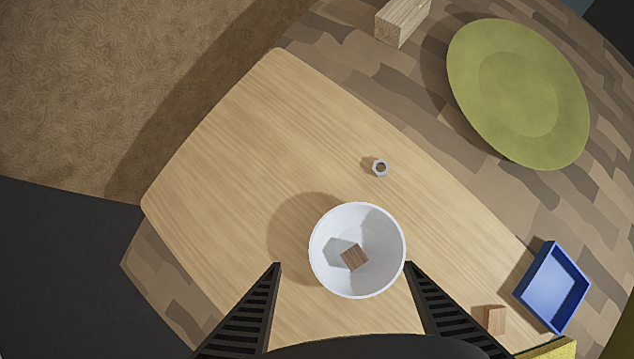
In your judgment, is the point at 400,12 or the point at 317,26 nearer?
the point at 400,12

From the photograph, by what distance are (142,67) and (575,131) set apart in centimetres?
75.0

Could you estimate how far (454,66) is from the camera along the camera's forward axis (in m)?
0.330

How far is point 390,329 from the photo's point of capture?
29.5 cm

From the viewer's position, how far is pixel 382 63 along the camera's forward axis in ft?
1.210

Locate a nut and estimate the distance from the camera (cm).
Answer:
(380,163), 33.4 cm

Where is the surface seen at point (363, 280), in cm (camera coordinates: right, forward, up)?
(5.2, 30.4, -11.5)

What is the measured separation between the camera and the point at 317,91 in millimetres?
374

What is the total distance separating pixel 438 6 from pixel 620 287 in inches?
21.79

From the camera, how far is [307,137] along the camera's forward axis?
36.2 cm

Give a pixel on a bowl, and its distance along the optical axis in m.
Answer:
[371, 239], 0.318 m

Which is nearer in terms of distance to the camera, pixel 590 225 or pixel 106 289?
pixel 590 225

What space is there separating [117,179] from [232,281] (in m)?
0.433

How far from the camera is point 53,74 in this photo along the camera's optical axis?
0.291 m

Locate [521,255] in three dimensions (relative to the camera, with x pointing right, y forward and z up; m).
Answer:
(0.262, 0.285, -0.093)

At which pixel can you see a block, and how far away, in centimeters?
(354, 257), 29.5 centimeters

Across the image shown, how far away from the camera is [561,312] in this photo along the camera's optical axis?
25.1cm

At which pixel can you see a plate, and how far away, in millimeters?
(518, 93), 324 millimeters

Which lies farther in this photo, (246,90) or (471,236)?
(246,90)

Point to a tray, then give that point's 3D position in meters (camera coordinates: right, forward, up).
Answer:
(552, 288), at (0.315, 0.262, -0.139)

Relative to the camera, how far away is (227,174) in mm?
370

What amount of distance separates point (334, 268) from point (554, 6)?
25.60 inches
